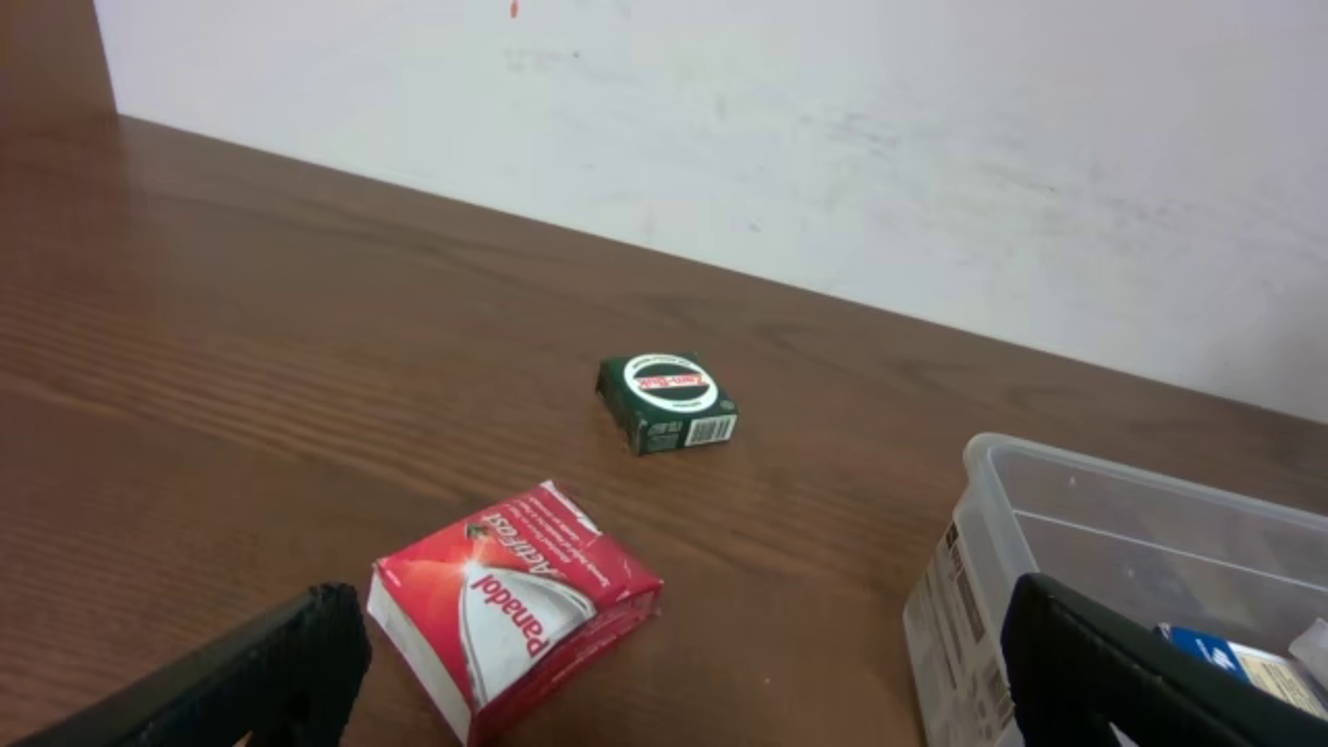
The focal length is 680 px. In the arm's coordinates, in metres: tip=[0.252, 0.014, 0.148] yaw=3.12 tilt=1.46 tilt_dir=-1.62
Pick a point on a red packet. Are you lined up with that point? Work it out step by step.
Red packet: pixel (515, 609)
Going straight down, the gripper lands: below the image
Offset right in the image ≈ -0.023 m
Offset up in the image ≈ 0.092 m
Image right, in the arm's axes = (cos(yaw), sin(yaw)) = (cos(3.12), sin(3.12)) = (-1.000, 0.022)
Image up, in the arm's axes = (-sin(yaw), cos(yaw)) = (-0.022, -1.000)
Move = offset right · image right + offset up · image up = -0.023 · (-1.000, 0.022) + 0.092 · (-0.022, -1.000) = (0.021, -0.093) m
New position = tip + move = (0.252, 0.014) + (0.021, -0.093) = (0.273, -0.079) m
Length of the move = √(0.021² + (-0.093)²) = 0.095 m
Lined up (within 0.02 m)? 0.095 ≥ 0.02, so no
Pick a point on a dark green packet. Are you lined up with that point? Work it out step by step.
Dark green packet: pixel (669, 401)
Going straight down, the gripper lands: below the image
Offset right in the image ≈ 0.035 m
Offset up in the image ≈ 0.248 m
Image right, in the arm's axes = (cos(yaw), sin(yaw)) = (cos(3.12), sin(3.12)) = (-1.000, 0.022)
Image up, in the arm's axes = (-sin(yaw), cos(yaw)) = (-0.022, -1.000)
Move = offset right · image right + offset up · image up = 0.035 · (-1.000, 0.022) + 0.248 · (-0.022, -1.000) = (-0.040, -0.247) m
New position = tip + move = (0.252, 0.014) + (-0.040, -0.247) = (0.212, -0.233) m
Length of the move = √((-0.040)² + (-0.247)²) = 0.250 m
Lined up (within 0.02 m)? 0.250 ≥ 0.02, so no
